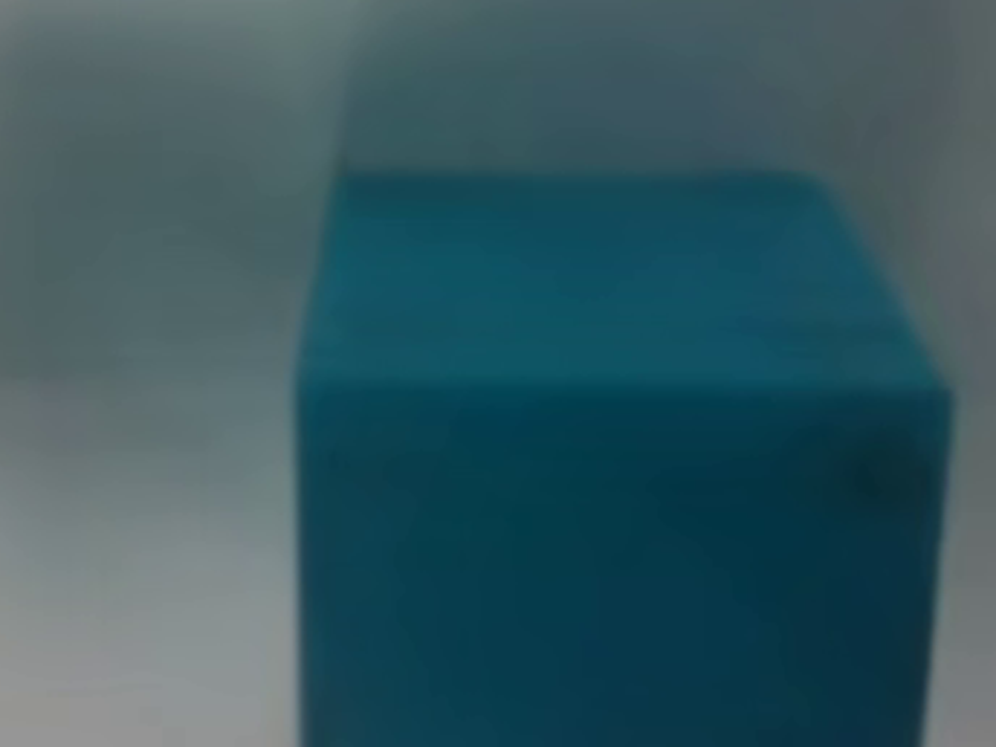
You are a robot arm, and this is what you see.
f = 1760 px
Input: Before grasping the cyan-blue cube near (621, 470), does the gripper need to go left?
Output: nope
